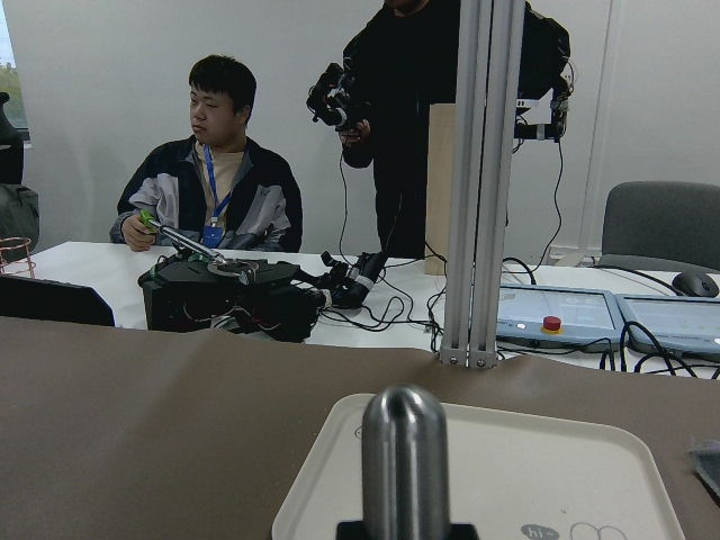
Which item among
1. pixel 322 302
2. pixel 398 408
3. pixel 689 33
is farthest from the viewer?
pixel 689 33

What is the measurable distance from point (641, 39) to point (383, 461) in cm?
261.8

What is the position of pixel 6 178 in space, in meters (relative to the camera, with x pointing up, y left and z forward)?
(0.390, 1.535, 2.241)

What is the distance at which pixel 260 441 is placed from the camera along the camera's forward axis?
519mm

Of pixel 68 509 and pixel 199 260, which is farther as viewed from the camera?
pixel 199 260

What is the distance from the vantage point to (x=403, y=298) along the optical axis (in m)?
1.130

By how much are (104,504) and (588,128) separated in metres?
2.438

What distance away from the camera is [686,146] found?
7.616 feet

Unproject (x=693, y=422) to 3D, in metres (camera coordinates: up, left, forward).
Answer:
(-0.160, -0.345, 0.538)

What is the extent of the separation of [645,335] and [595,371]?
31.5cm

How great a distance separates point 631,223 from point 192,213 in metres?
1.444

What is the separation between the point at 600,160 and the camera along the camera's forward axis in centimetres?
239.6

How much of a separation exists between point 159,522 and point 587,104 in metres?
2.430

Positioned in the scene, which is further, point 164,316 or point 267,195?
point 267,195

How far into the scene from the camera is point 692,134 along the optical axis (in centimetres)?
230.1

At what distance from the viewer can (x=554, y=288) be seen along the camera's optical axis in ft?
3.508

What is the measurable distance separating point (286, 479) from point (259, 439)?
0.217 feet

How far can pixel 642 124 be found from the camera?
91.29 inches

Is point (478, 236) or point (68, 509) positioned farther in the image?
point (478, 236)

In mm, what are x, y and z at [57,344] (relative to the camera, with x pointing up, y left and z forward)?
(-106, 419, 718)

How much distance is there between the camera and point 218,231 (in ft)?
5.396

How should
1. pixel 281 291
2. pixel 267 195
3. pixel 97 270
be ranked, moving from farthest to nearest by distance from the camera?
pixel 267 195 → pixel 97 270 → pixel 281 291

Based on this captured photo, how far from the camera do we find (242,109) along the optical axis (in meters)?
1.673
